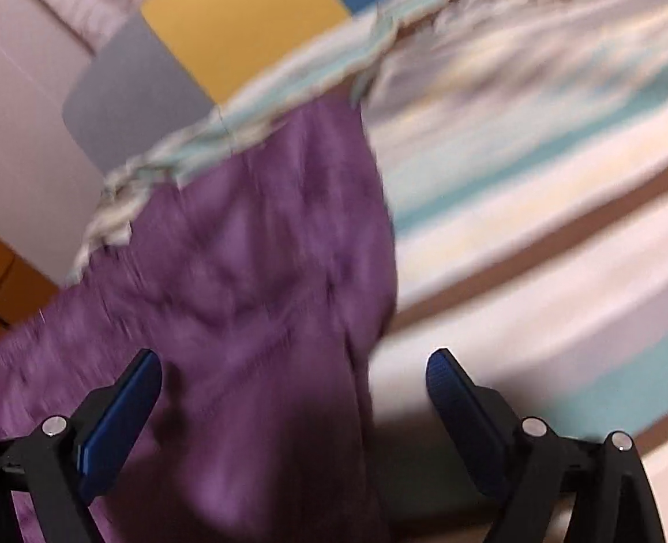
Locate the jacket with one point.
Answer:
(246, 277)

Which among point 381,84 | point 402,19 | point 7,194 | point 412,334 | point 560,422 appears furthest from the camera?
point 7,194

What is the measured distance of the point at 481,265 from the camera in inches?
5.76

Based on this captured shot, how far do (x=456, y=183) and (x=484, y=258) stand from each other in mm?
53

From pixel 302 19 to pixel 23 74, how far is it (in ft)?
3.368

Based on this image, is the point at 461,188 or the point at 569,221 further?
the point at 461,188

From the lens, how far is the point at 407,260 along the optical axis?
0.561 ft

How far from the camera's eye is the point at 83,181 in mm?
1099

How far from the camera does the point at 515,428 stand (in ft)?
0.244

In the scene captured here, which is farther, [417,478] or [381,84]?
[381,84]

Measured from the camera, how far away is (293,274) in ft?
0.554

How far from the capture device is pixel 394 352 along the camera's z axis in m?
0.146

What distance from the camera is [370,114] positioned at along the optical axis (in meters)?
0.251

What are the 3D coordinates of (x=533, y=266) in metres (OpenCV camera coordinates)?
(0.083, -0.001, 0.131)

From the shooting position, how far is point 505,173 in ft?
0.538

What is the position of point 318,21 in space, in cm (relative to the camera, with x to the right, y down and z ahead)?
(-1.9, -55.9, 65.6)

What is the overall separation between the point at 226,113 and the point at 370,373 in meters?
0.713

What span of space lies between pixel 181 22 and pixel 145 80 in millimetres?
171
